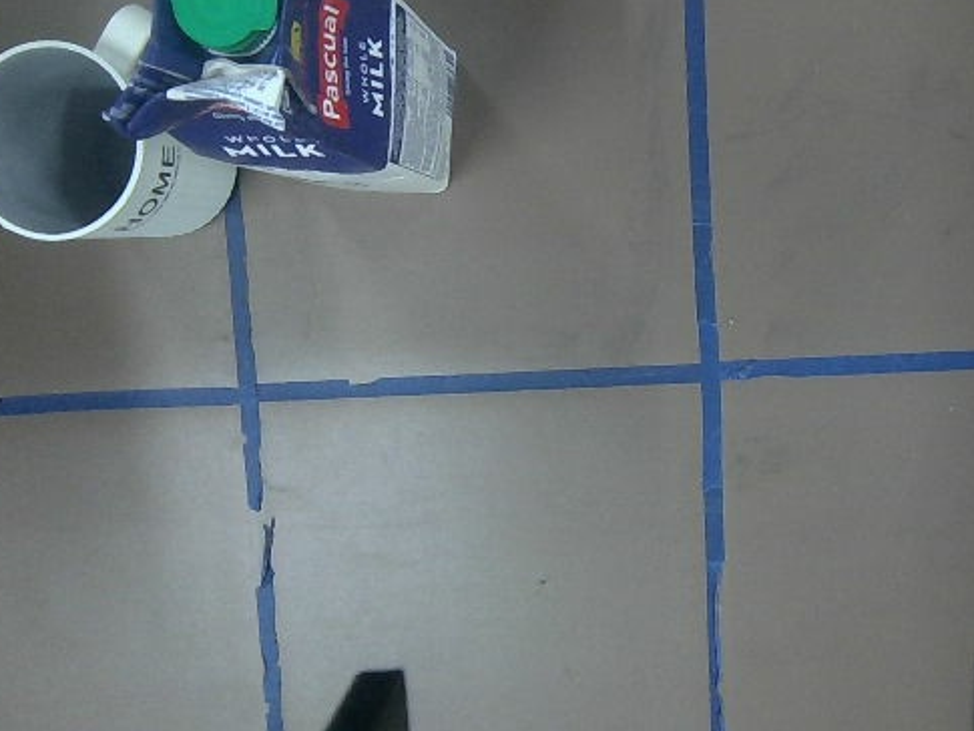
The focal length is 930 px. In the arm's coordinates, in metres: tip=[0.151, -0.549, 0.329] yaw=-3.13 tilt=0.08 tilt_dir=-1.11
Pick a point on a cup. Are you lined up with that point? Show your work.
Cup: at (53, 171)
Spot straight below the gripper: (665, 434)
Error right in the picture ≈ -0.292 m
Error up in the picture ≈ 0.139 m
Picture right, in the arm's axes = (cos(yaw), sin(yaw)) = (cos(-3.13), sin(-3.13)) = (-1.000, -0.012)
Picture up, in the arm's axes = (-sin(yaw), cos(yaw)) = (0.012, -1.000)
Move = error right * picture right + error up * picture up = -0.292 * (-1.000, -0.012) + 0.139 * (0.012, -1.000) = (0.294, -0.135) m
Target = tip + move = (0.151, -0.549) + (0.294, -0.135) = (0.445, -0.684) m
Distance to move = sqrt(0.294^2 + (-0.135)^2) = 0.324 m
Lined up (within 0.02 m)? 0.324 >= 0.02, so no
